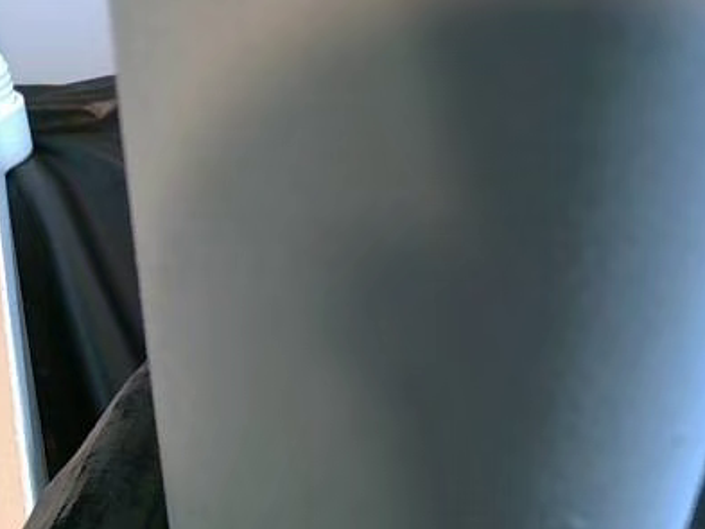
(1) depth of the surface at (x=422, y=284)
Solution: 50 millimeters
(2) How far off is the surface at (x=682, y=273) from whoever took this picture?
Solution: 51 millimeters
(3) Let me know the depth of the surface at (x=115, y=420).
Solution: 69 millimeters
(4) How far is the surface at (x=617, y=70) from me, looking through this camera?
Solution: 45 millimeters
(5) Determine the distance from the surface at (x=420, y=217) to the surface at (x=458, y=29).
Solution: 12 millimeters
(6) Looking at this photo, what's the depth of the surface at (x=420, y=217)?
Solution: 49 millimeters
